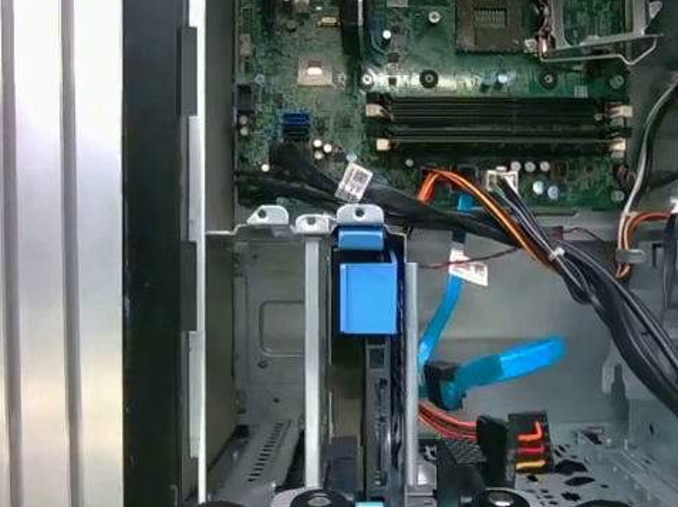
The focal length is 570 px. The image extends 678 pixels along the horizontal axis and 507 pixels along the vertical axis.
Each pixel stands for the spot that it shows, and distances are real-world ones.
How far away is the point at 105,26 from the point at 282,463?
0.982 feet

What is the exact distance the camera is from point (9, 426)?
0.379 metres

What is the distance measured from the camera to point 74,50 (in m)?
0.376

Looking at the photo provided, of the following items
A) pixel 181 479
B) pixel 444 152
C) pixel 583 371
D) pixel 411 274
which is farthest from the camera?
pixel 583 371

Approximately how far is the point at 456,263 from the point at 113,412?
24.6 centimetres

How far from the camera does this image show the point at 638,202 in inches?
13.77

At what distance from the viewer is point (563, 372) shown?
0.365 metres

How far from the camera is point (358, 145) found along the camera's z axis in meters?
0.349

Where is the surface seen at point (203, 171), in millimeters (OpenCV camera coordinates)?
(-48, -29, 202)

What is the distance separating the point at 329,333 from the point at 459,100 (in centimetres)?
19.0

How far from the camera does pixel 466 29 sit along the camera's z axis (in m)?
0.346

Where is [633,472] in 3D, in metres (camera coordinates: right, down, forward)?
(0.163, 0.121, 0.305)

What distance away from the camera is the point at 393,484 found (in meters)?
0.221

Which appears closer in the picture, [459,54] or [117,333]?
[459,54]

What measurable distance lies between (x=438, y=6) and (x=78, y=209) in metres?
0.266

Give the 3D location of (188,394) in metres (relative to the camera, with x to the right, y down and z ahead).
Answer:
(-0.053, 0.050, 0.202)

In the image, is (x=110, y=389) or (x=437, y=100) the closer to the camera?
(x=437, y=100)

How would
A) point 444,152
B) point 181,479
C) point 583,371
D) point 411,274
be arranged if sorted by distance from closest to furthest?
point 181,479
point 411,274
point 444,152
point 583,371

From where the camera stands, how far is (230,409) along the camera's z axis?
342 millimetres

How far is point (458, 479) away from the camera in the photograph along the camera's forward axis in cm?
13.0

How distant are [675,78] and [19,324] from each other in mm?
456

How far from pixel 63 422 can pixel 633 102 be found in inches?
16.78

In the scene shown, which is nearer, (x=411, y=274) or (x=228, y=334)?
(x=411, y=274)
